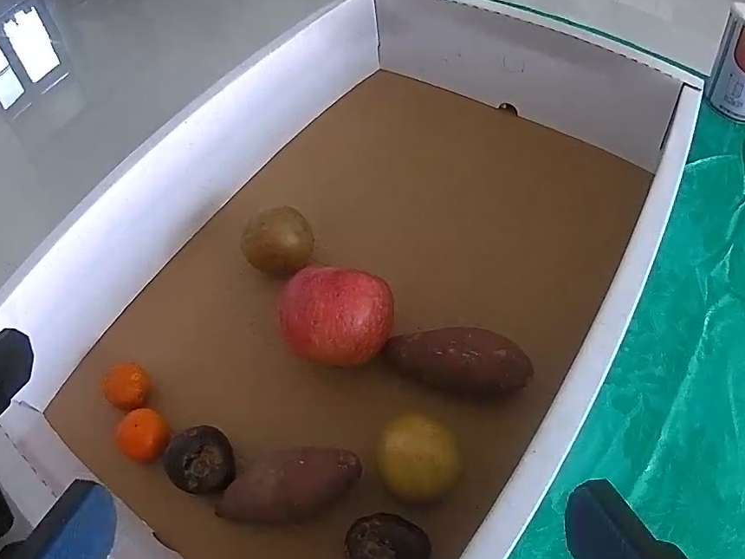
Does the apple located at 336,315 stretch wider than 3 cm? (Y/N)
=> Y
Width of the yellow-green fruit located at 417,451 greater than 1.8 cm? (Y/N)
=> Y
